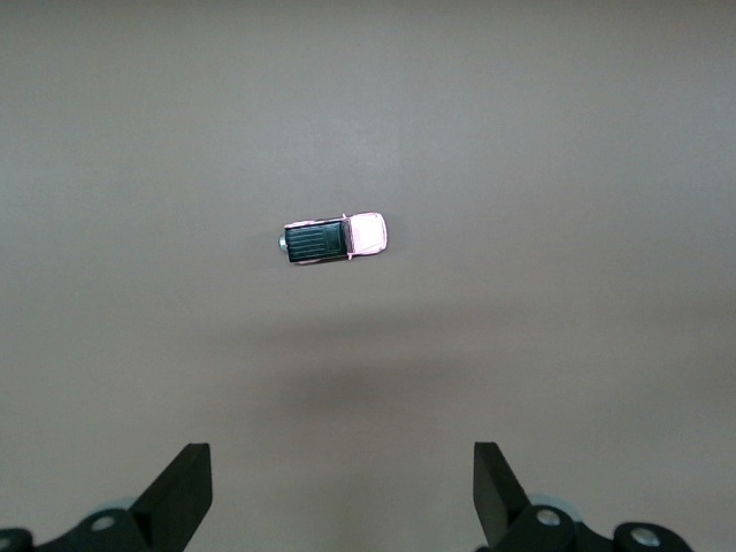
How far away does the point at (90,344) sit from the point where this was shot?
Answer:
Approx. 58.4 centimeters
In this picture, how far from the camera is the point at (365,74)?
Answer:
Approx. 54.5 centimeters
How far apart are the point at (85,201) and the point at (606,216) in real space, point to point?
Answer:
Approx. 66.6 centimeters
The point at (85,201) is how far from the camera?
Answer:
Approx. 56.0 centimeters
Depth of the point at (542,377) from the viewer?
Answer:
Approx. 60.0 centimeters
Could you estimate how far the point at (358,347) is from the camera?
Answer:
Approx. 59.1 centimeters
